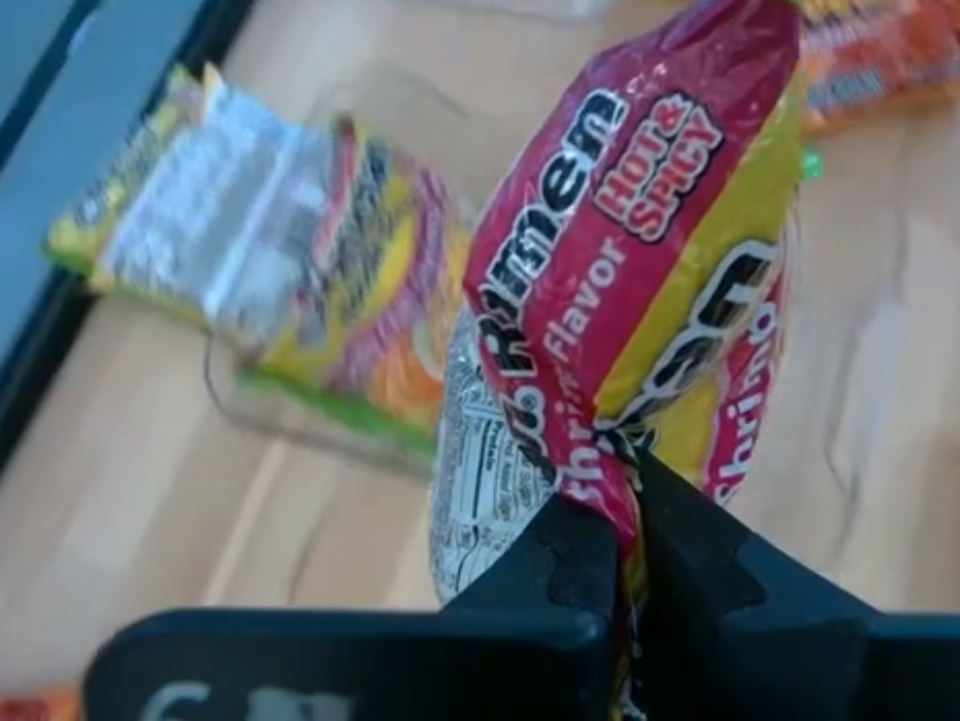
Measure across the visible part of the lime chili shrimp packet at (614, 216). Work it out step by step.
Real size ~ 3.8 cm
Edges: (517, 165), (764, 295)
Apparent size = sqrt((764 - 517)**2 + (295 - 165)**2) = 279 px
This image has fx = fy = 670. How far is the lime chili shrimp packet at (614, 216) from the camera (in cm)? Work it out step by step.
Distance from the camera = focal length * real size / apparent size = 670 * 3.8 / 279 = 9.1 cm
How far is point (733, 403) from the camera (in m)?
0.115
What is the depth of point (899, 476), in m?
0.329
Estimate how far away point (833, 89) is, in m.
0.356
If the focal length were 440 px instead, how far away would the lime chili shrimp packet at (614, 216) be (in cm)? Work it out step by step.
Distance from the camera = focal length * real size / apparent size = 440 * 3.8 / 279 = 6.0 cm
